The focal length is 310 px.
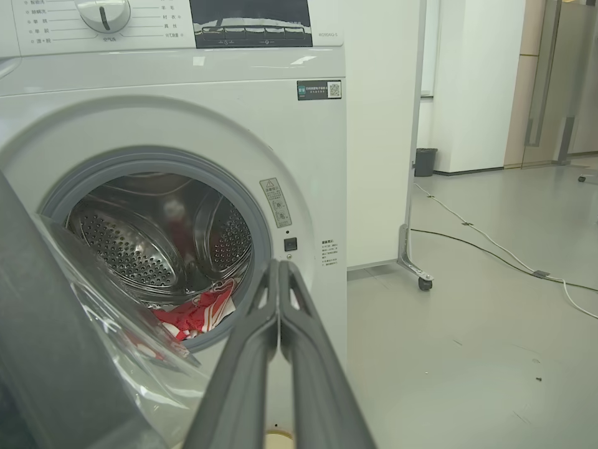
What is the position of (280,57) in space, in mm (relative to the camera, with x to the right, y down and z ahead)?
(-21, -186, 347)

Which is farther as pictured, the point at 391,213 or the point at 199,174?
the point at 391,213

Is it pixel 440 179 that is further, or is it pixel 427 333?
pixel 440 179

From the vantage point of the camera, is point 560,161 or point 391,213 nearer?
point 391,213

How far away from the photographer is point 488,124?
3110 millimetres

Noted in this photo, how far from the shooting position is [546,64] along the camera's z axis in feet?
9.886

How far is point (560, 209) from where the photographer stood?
2.104 m

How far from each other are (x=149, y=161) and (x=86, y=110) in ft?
0.282

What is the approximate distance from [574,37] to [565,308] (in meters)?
3.316

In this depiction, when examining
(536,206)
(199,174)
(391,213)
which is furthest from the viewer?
(536,206)

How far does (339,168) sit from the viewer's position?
0.451 metres

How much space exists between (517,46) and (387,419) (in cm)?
353.7

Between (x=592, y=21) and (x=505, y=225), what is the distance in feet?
9.095

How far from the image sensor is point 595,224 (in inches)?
71.18

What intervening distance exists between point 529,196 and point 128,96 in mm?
2906

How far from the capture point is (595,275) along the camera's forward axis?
4.135 ft

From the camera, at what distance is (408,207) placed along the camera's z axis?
1254mm

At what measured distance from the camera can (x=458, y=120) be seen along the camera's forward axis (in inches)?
119.33

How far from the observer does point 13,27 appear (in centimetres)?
27.9

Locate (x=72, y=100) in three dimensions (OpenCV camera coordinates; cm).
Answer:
(-24.2, -13.4, 31.5)

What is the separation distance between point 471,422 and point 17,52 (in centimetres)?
98.1

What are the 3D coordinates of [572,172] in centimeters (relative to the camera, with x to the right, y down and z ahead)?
(289.5, -55.1, 331.3)

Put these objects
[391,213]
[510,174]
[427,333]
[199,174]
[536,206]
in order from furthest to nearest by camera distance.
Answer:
[510,174] > [536,206] > [391,213] > [427,333] > [199,174]
